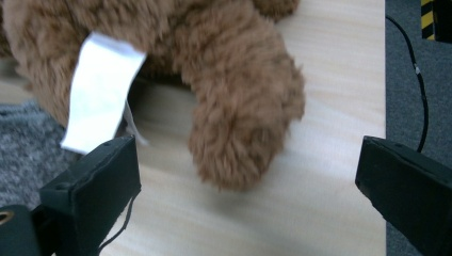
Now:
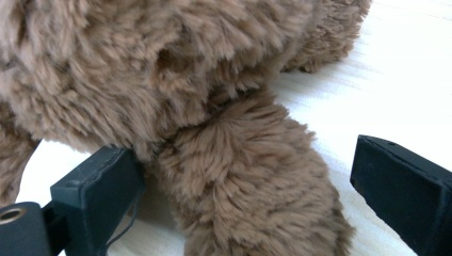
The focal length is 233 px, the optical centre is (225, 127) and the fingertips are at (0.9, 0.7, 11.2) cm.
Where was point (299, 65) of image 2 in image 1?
[264, 12]
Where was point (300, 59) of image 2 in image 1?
[263, 4]
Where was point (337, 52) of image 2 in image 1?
[289, 3]
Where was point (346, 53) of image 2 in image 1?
[296, 7]
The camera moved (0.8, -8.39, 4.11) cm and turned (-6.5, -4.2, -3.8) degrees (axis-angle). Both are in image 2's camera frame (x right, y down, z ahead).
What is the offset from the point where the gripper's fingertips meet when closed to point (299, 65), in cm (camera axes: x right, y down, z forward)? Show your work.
In image 1: (264, 12)
Lens distortion: small
Corrected for the turn = (264, 12) rotated by (6.5, 4.2, 3.8) degrees = (294, -22)
Disparity in y = -22 - 65 = -87 px
Pixels from centre = -22 - 127 = -149 px
Depth = (focal length * move down - pixels from centre * move ahead) / disparity = (233 * (-8.39) - (-149) * 4.11) / (-87) = (-1954.87 - (-612.39)) / (-87) = -1342.48 / (-87) = 15.4 cm
Right of the camera = (x - centre x) * depth / focal length = (299 - 225) * 15.4 / 233 = 4.9 cm
Down from the camera = (y - centre y) * depth / focal length = (65 - 127) * 15.4 / 233 = -4.1 cm
From the fingertips = (right, down, depth) - fingertips = (4.9, -4.1, 15.4) - (0.9, 0.7, 11.2) = (4.0, -4.8, 4.2) cm
Is that point where the fingertips would close? no
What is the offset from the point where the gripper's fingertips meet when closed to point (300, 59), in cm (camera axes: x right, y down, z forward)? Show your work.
In image 1: (263, 4)
Lens distortion: small
Corrected for the turn = (263, 4) rotated by (6.5, 4.2, 3.8) degrees = (294, -31)
Disparity in y = -31 - 59 = -90 px
Pixels from centre = -31 - 127 = -158 px
Depth = (focal length * move down - pixels from centre * move ahead) / disparity = (233 * (-8.39) - (-158) * 4.11) / (-90) = (-1954.87 - (-649.38)) / (-90) = -1305.49 / (-90) = 14.5 cm
Right of the camera = (x - centre x) * depth / focal length = (300 - 225) * 14.5 / 233 = 4.7 cm
Down from the camera = (y - centre y) * depth / focal length = (59 - 127) * 14.5 / 233 = -4.2 cm
From the fingertips = (right, down, depth) - fingertips = (4.7, -4.2, 14.5) - (0.9, 0.7, 11.2) = (3.8, -4.9, 3.3) cm
Is that point where the fingertips would close? no
